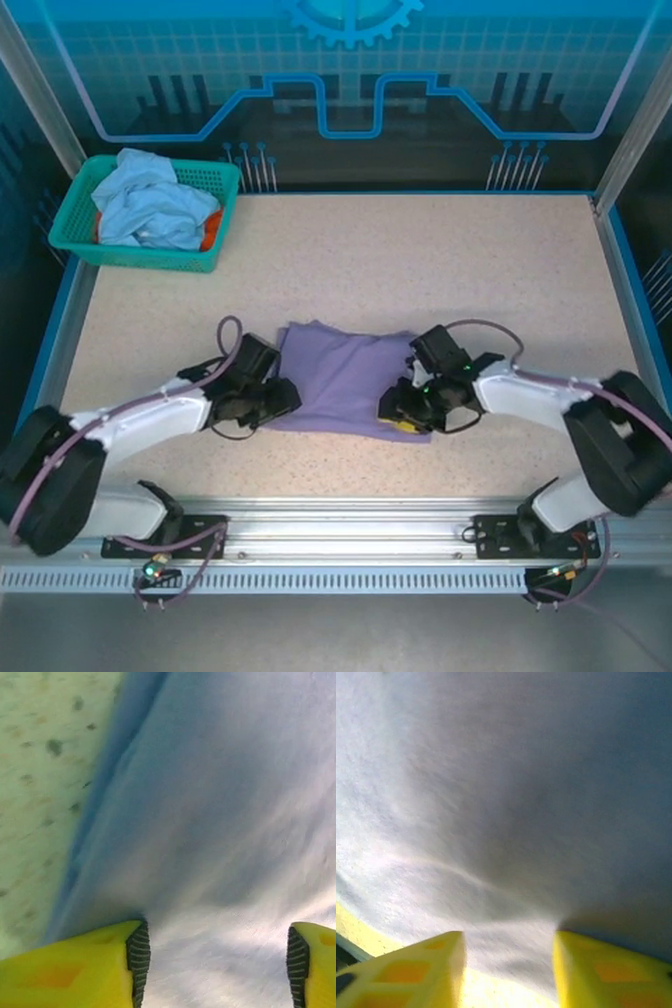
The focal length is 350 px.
Operator check: the flat cloth at pixel (302,775) left or right of TCP?
Answer:
right
How far off is the flat cloth at pixel (302,775) from whoever took this picture? A rough figure will do.
Answer:
11 centimetres
